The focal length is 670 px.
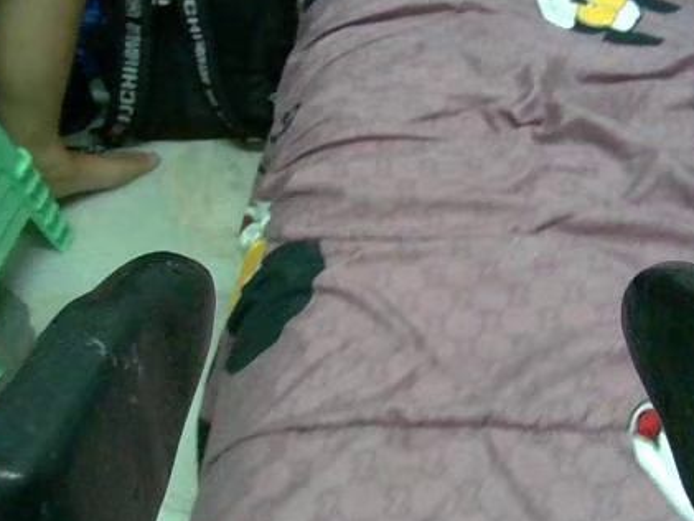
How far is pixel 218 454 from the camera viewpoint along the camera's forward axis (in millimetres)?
398

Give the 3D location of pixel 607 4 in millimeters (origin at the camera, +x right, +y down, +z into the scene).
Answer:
(256, -252, 640)

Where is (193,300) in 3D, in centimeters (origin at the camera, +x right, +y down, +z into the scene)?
(-2.1, 0.6, 9.5)

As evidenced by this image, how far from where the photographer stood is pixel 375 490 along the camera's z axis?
328 millimetres

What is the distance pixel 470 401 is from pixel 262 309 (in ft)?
0.508

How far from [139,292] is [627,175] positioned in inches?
17.57

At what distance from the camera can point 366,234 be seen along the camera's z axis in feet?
1.475

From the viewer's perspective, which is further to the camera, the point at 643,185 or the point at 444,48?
the point at 444,48

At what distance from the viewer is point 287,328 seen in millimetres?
416

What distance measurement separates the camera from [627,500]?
0.313 metres

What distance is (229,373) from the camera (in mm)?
446

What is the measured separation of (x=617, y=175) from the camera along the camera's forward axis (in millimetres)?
465

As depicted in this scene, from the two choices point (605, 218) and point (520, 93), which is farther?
point (520, 93)

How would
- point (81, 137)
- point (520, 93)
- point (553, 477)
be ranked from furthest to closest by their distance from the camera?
point (81, 137) > point (520, 93) > point (553, 477)

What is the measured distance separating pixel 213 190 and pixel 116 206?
15.7cm

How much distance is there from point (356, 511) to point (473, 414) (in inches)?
3.07

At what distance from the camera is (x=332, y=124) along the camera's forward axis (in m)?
0.547

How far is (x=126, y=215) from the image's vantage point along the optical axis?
1.095 metres

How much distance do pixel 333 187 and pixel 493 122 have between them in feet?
0.456

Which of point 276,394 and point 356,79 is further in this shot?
point 356,79

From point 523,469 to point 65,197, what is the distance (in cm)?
99.0

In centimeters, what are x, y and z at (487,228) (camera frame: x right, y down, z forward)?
(9.3, -2.1, 43.9)

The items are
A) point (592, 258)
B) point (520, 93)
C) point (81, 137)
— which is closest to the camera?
point (592, 258)
